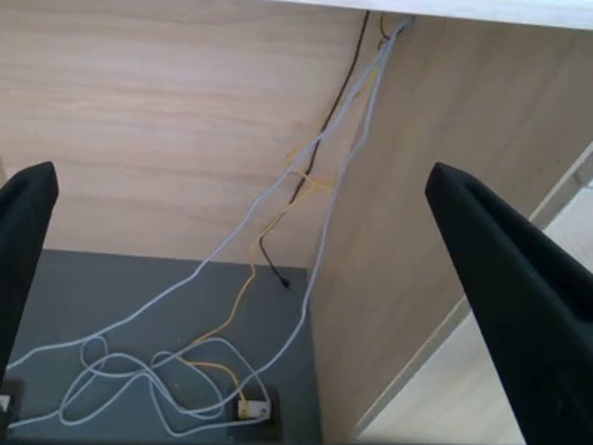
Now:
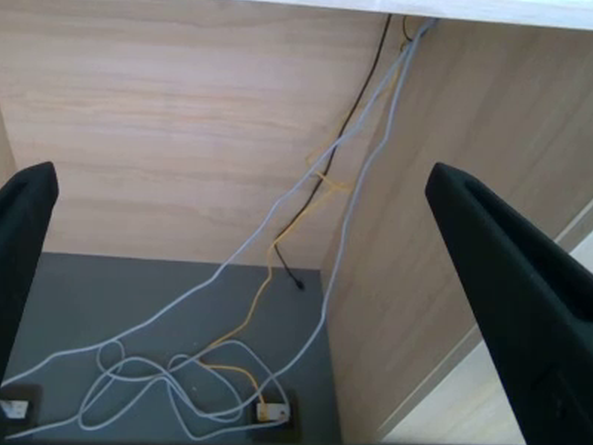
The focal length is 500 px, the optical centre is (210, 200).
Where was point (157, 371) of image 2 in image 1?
[140, 367]
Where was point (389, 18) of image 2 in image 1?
[366, 16]
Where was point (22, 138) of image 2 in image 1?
[6, 134]
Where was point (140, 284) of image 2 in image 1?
[125, 280]
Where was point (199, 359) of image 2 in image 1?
[181, 356]
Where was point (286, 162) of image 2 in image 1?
[269, 160]
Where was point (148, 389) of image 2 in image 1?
[130, 385]
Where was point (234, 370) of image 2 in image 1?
[216, 367]
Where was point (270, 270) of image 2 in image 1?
[253, 268]
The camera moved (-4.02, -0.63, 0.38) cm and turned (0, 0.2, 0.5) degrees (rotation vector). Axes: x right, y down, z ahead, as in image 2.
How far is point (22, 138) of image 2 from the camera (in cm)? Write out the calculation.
Same point in image 1: (6, 134)
Lens distortion: small
With the camera's turn undone = (6, 134) rotated by (0, -0.2, -0.5) degrees = (3, 136)
Disparity in x = 3 - 22 = -19 px
Pixels from centre = 3 - 210 = -207 px
Depth = (focal length * move right - pixels from centre * move ahead) / disparity = (500 * (-4.02) - (-207) * 0.38) / (-19) = (-2010 - (-78.66)) / (-19) = -1931.34 / (-19) = 101.6 cm
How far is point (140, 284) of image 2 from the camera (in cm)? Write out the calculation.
Same point in image 1: (125, 280)
Lens distortion: small
With the camera's turn undone = (125, 280) rotated by (0, -0.2, -0.5) degrees = (124, 281)
Disparity in x = 124 - 140 = -16 px
Pixels from centre = 124 - 210 = -86 px
Depth = (focal length * move right - pixels from centre * move ahead) / disparity = (500 * (-4.02) - (-86) * 0.38) / (-16) = (-2010 - (-32.68)) / (-16) = -1977.32 / (-16) = 123.6 cm
